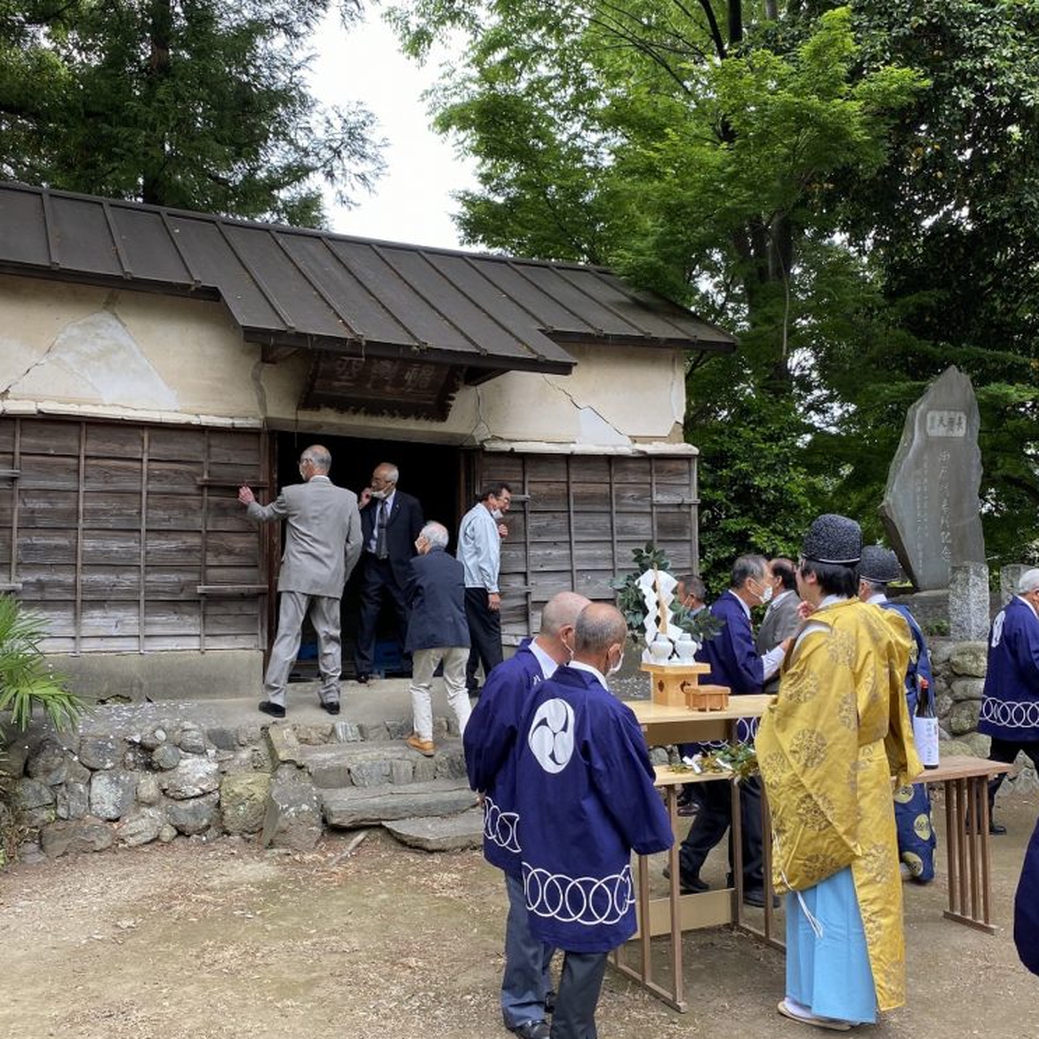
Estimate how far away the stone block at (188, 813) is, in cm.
651.6
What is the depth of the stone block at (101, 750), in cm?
655.5
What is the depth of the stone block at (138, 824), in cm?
638.3
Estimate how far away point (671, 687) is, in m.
4.984
